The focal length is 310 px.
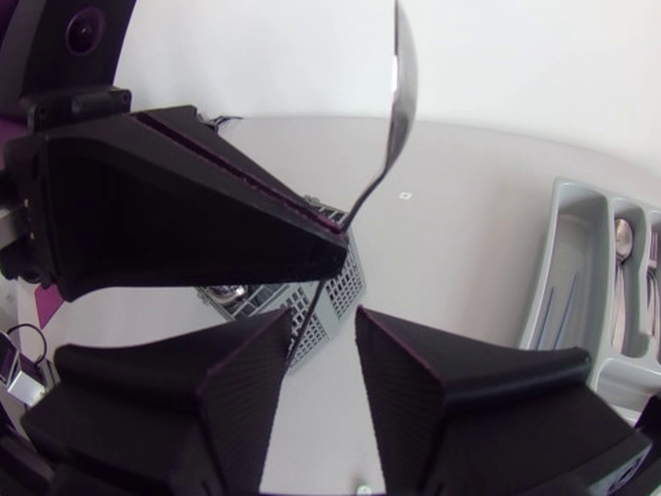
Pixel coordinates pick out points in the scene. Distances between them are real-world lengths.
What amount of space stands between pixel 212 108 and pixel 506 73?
1000 millimetres

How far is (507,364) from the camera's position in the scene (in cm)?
4.4

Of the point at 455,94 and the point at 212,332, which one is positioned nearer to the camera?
the point at 212,332

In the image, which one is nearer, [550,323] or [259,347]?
[259,347]

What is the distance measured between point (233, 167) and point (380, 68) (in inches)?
25.73

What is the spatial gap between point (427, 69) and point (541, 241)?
0.43m

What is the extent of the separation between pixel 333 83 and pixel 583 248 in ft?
2.18

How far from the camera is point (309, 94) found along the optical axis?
78.4cm

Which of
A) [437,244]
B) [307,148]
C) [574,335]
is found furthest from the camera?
[307,148]

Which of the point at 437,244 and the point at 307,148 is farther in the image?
the point at 307,148

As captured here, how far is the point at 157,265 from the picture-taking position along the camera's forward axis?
9.5cm

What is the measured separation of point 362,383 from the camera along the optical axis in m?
0.30

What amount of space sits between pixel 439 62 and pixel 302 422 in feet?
2.17

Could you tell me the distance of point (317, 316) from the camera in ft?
1.01

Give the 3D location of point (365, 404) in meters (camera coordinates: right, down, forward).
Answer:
(0.035, 0.154, 0.280)

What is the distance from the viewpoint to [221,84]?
0.93 metres

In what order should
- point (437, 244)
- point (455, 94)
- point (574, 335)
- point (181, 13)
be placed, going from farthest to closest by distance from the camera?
1. point (181, 13)
2. point (455, 94)
3. point (437, 244)
4. point (574, 335)

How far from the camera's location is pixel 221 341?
0.214 feet

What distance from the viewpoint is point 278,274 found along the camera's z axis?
112 mm

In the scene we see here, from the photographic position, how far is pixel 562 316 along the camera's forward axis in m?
0.27

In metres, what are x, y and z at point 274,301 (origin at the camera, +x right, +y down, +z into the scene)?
(-0.046, 0.044, 0.252)

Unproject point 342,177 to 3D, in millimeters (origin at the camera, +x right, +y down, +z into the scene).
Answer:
(22, -129, 563)

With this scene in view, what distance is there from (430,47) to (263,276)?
24.73 inches
